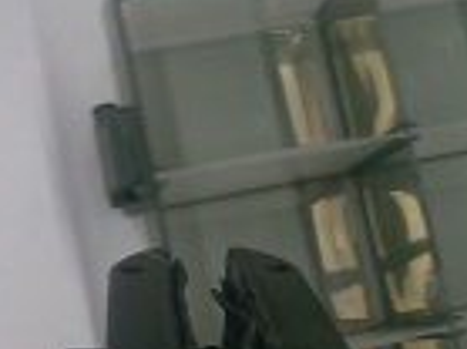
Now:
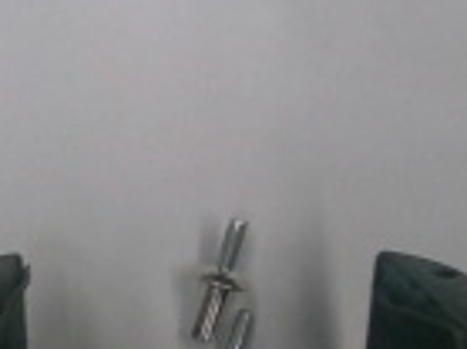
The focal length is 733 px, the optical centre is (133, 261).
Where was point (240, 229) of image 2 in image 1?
out of view
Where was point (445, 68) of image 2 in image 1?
out of view
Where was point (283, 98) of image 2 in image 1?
out of view
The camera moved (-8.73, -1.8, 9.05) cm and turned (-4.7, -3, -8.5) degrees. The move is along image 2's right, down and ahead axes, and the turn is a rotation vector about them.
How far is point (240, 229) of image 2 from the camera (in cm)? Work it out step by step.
Same point in image 1: out of view, so can't triangulate
Estimated depth ≈ 11.6 cm
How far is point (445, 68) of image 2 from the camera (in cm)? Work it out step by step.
Same point in image 1: out of view, so can't triangulate
Estimated depth ≈ 11.7 cm
